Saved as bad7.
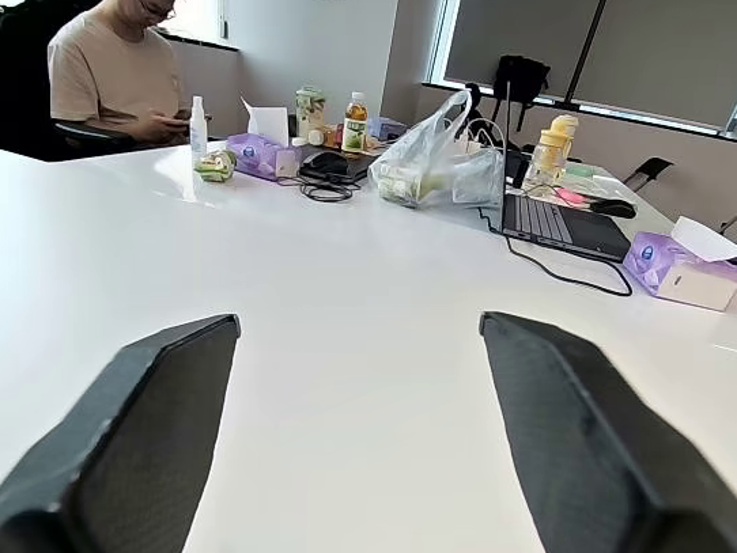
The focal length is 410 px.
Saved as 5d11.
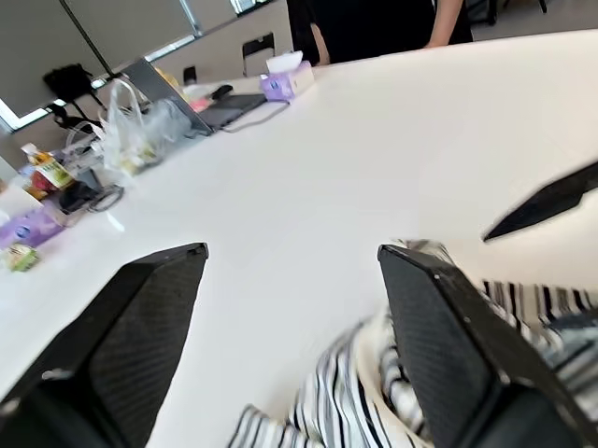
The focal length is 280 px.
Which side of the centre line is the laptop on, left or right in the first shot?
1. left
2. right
2

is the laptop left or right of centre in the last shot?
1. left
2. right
1

